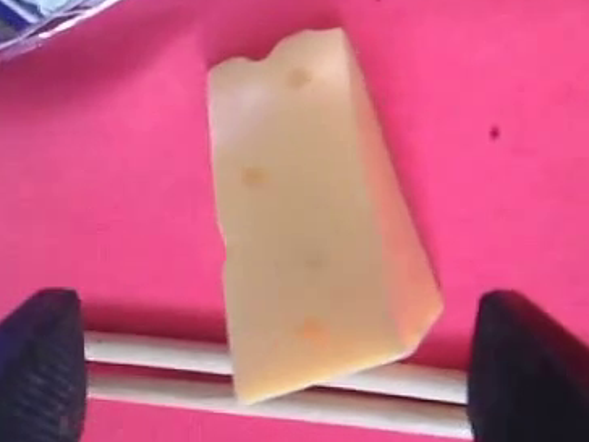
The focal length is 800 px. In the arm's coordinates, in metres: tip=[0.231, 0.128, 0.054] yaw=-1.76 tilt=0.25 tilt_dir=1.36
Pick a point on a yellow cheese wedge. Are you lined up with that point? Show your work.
Yellow cheese wedge: at (330, 285)
Spot straight below the gripper: (323, 250)
Offset right in the picture ≈ 0.003 m
Offset up in the picture ≈ -0.005 m
Picture right, in the arm's axes = (cos(yaw), sin(yaw)) = (cos(-1.76), sin(-1.76)) = (-0.188, -0.982)
Picture up, in the arm's axes = (-sin(yaw), cos(yaw)) = (0.982, -0.188)
Move = offset right × picture right + offset up × picture up = 0.003 × (-0.188, -0.982) + (-0.005) × (0.982, -0.188) = (-0.005, -0.002) m
New position = tip + move = (0.231, 0.128) + (-0.005, -0.002) = (0.226, 0.126) m
Distance to move = √((-0.005)² + (-0.002)²) = 0.005 m
Lined up (within 0.02 m)? 0.005 < 0.02, so yes
